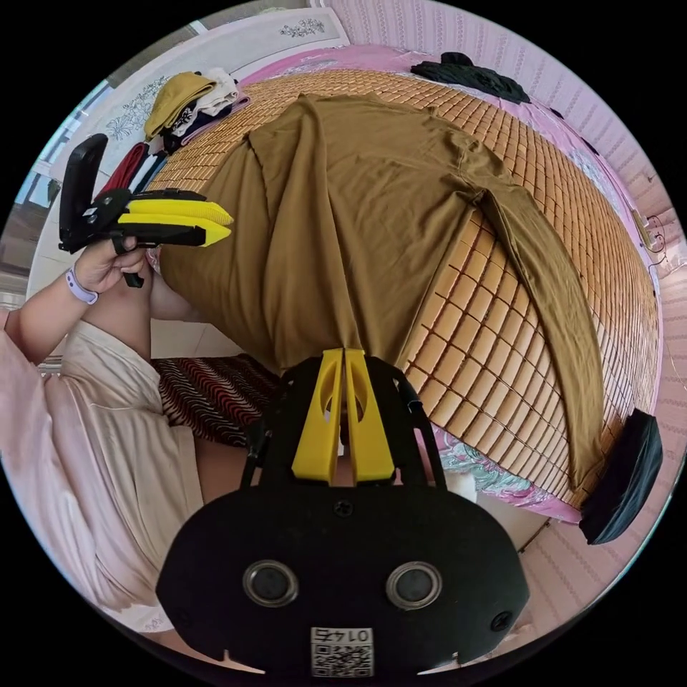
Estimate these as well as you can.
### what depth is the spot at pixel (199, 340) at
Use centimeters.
About 77.1 cm.

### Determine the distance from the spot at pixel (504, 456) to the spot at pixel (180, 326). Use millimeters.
About 1140 mm.

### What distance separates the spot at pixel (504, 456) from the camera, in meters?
About 0.162 m.

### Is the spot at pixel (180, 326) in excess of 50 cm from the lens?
Yes.

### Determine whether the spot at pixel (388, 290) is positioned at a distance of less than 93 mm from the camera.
No.

